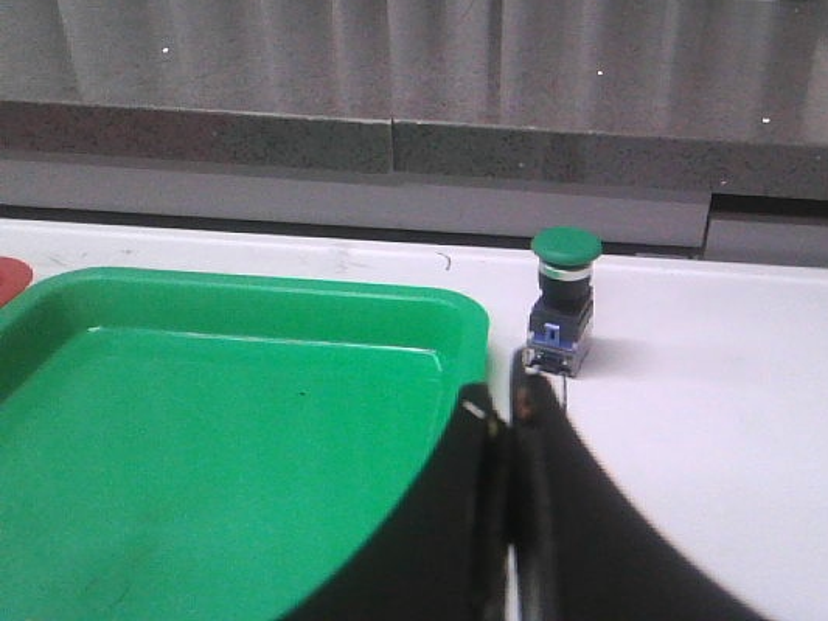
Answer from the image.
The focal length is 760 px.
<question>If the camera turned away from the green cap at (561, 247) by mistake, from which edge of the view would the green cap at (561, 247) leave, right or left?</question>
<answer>Right.</answer>
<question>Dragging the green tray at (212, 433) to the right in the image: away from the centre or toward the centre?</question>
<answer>Toward the centre.</answer>
